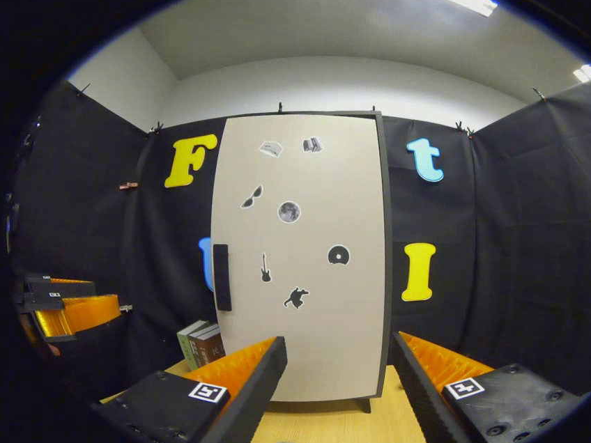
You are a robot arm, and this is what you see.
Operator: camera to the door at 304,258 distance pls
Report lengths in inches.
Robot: 16.9
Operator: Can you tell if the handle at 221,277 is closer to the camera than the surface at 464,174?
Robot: Yes
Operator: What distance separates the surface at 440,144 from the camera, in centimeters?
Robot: 99.0
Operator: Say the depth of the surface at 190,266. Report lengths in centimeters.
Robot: 83.7
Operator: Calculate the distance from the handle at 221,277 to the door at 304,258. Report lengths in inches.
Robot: 6.7
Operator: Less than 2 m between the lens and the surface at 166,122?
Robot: Yes
